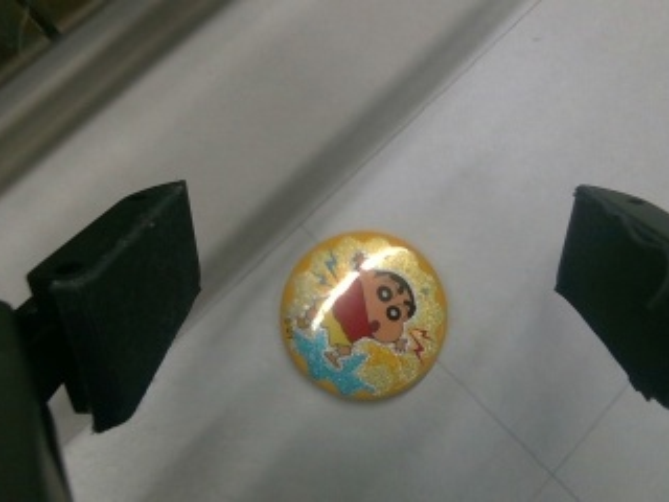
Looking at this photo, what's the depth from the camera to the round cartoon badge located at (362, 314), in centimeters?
11.8
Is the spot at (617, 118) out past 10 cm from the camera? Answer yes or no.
Yes.
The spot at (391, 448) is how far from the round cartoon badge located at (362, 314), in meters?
0.035
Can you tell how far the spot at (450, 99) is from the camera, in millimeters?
136
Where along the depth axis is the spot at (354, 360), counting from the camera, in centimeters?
11.6
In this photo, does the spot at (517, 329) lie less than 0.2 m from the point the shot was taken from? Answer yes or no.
Yes.
